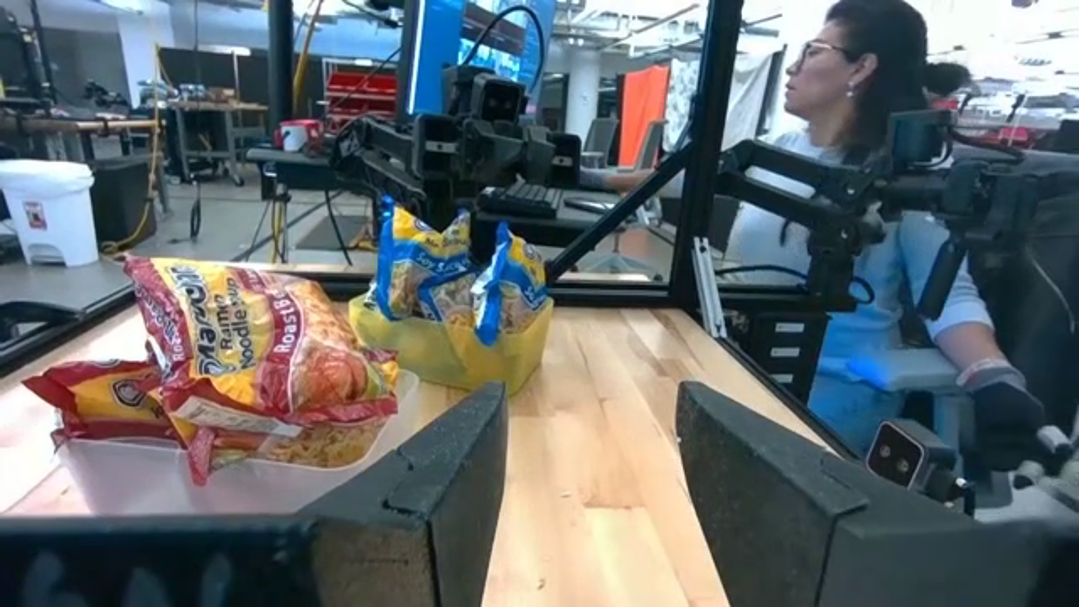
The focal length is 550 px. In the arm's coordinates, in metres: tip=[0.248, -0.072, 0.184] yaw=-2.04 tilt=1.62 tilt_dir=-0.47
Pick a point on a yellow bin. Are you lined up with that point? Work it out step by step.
Yellow bin: at (444, 354)
Spot straight below the gripper: below the image
Offset right in the image: about -0.092 m
Offset up in the image: about 0.385 m
Image right, in the arm's axes = (cos(yaw), sin(yaw)) = (cos(-2.04), sin(-2.04)) = (-0.452, -0.892)
Image up, in the arm's axes = (-sin(yaw), cos(yaw)) = (0.892, -0.452)
Move = offset right * image right + offset up * image up = -0.092 * (-0.452, -0.892) + 0.385 * (0.892, -0.452) = (0.385, -0.092) m
Target = tip + move = (0.248, -0.072) + (0.385, -0.092) = (0.633, -0.164) m
Length of the move = sqrt(0.385^2 + (-0.092)^2) = 0.396 m
Lined up (within 0.02 m)? 0.396 >= 0.02, so no
